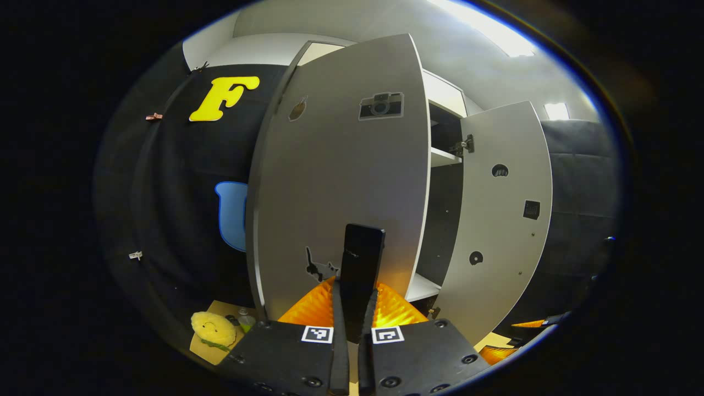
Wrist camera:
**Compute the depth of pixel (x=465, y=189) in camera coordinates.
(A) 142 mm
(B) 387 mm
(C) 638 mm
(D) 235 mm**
B

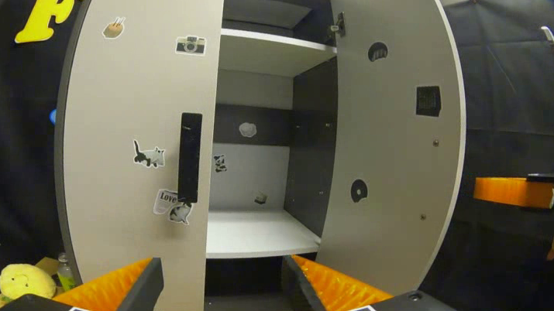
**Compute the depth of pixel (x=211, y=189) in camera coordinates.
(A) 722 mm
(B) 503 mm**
A

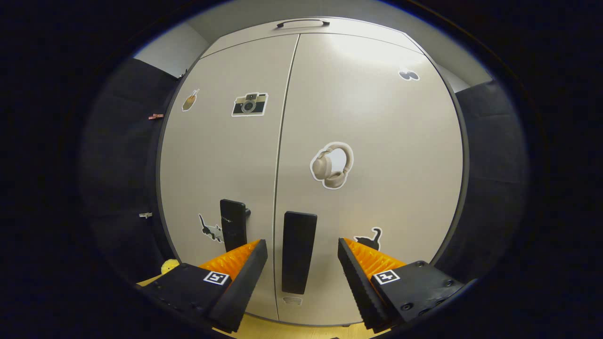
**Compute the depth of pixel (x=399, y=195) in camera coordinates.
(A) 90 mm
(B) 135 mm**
B

